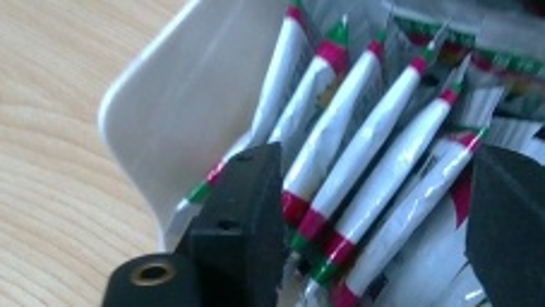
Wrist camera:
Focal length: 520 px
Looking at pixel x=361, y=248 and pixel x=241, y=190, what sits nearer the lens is pixel x=241, y=190.
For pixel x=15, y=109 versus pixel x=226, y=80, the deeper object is pixel x=15, y=109.
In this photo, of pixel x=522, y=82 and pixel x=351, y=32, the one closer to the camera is pixel x=522, y=82.
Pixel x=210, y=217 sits 8 centimetres from the camera.
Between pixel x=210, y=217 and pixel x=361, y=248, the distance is 7 centimetres.
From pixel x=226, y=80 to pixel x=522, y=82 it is 8 centimetres.
